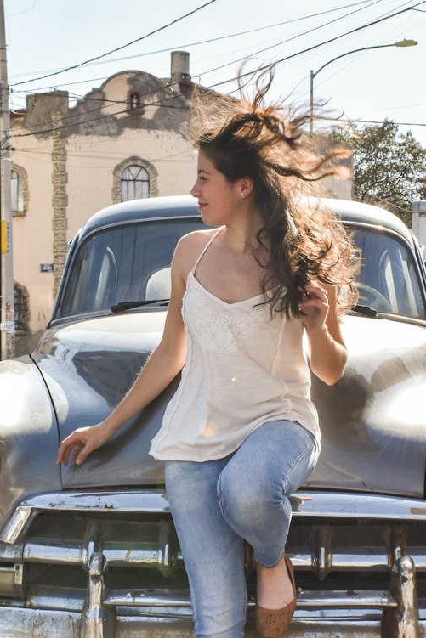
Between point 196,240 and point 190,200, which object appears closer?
point 196,240

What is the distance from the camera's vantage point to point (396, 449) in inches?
113

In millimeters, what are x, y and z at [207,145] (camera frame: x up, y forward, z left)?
(443, 2721, 12)

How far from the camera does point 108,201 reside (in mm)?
32136

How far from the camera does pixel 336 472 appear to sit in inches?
109

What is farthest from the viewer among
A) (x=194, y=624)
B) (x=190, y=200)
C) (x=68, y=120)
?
(x=68, y=120)

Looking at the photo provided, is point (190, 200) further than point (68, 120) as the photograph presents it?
No

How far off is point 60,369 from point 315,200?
1.13 metres

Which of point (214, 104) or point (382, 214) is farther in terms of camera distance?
point (382, 214)

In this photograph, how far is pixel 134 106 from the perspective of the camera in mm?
32341

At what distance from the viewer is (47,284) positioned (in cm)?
3172

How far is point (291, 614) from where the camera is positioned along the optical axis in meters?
2.54

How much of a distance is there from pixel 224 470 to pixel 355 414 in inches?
26.2

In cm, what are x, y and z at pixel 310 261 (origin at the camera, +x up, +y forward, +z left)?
(15, 270, -25)

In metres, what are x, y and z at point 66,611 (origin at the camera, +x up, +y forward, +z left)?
(-0.74, 2.69, 0.37)

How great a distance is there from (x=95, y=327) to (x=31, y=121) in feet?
96.9

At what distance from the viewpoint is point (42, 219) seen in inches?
1259

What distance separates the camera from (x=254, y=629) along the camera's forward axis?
259cm

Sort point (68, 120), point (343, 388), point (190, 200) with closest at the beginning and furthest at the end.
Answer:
point (343, 388), point (190, 200), point (68, 120)

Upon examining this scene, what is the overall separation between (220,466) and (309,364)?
0.49m

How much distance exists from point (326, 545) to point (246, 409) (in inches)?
17.0

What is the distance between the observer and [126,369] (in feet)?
11.0

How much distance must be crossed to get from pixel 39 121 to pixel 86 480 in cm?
3051
